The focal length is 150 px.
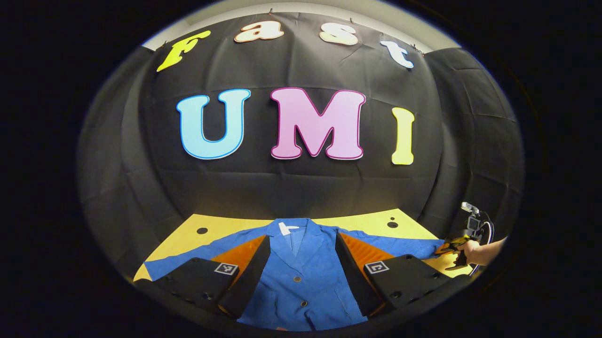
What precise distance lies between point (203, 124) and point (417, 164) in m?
0.94

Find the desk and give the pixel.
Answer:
(357,224)

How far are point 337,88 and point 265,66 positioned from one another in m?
0.27

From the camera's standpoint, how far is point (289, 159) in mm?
529

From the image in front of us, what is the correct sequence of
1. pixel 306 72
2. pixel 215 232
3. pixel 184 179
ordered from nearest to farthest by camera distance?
pixel 306 72 → pixel 215 232 → pixel 184 179

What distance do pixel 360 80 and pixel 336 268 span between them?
687mm

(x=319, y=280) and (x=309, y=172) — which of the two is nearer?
(x=319, y=280)

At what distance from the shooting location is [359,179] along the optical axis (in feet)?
1.84

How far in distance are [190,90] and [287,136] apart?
1.553 ft

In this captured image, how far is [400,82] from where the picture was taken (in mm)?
406

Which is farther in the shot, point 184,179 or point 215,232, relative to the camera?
point 184,179

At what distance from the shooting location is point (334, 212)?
627mm

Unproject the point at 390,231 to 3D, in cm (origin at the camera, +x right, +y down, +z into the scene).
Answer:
(34.3, 25.0, 44.9)

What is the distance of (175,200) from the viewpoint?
599 millimetres

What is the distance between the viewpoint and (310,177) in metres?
0.56

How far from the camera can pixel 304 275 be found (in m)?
0.30

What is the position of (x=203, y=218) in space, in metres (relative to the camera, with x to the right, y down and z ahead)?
(-0.448, 0.244, 0.575)

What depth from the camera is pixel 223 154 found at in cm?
50.9

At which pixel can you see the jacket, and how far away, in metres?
[301, 272], 0.315 metres
